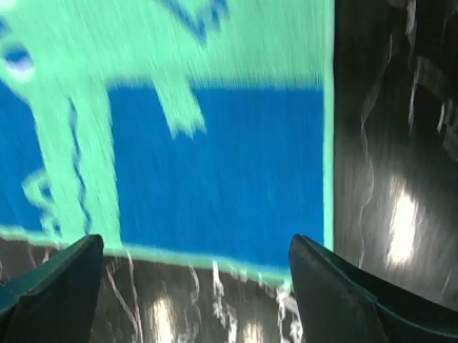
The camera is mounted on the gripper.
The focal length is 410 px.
the towel @ <124, 87> left or right of hand: Left.
the towel @ <124, 87> camera range: 27.6 cm.
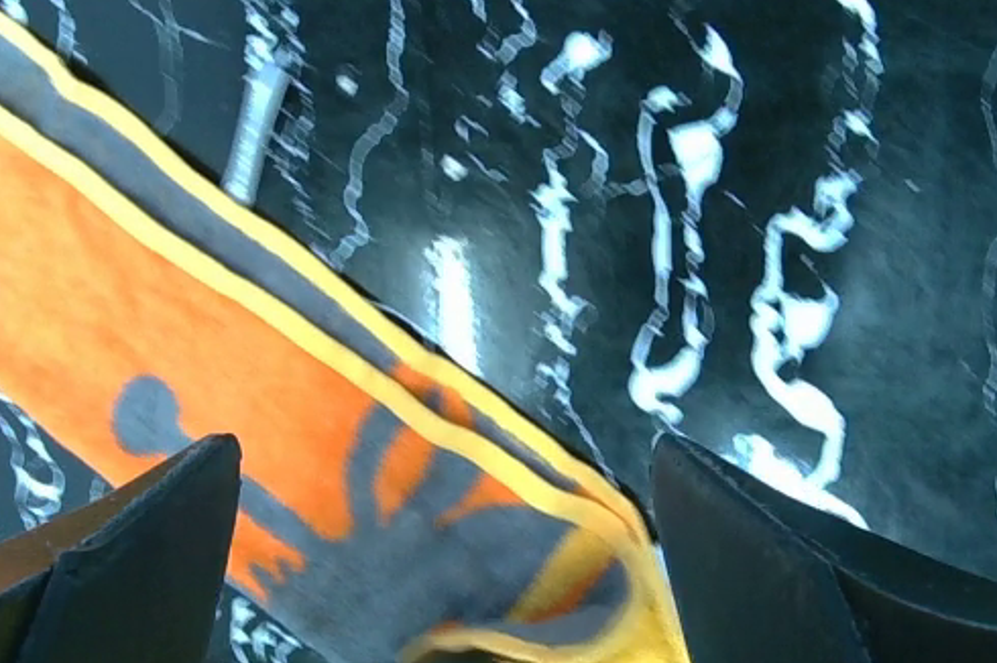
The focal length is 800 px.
the orange towel @ <414, 525> left or right of hand: Left.
the orange towel @ <414, 525> camera range: 30.3 cm.
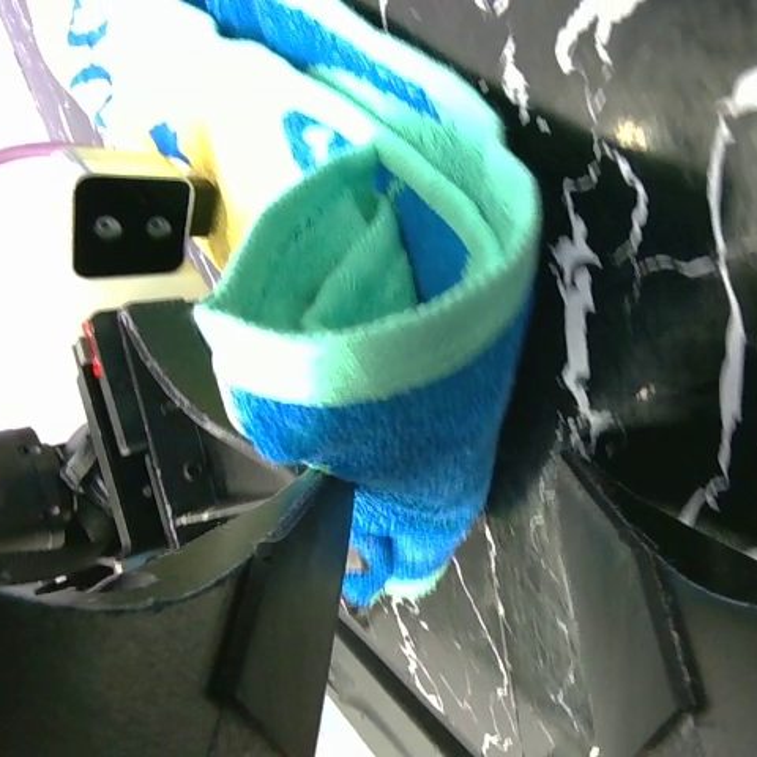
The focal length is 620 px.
the towel @ <270, 78> left or right of hand: Left.
the towel @ <270, 78> camera range: 17.5 cm.
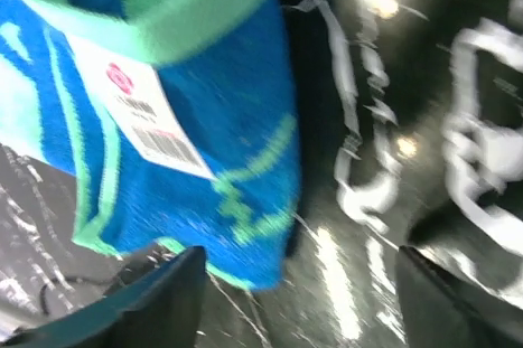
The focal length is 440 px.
the towel @ <174, 0> left or right of hand: Left.
the small white label @ <127, 84> camera range: 11.0 cm.
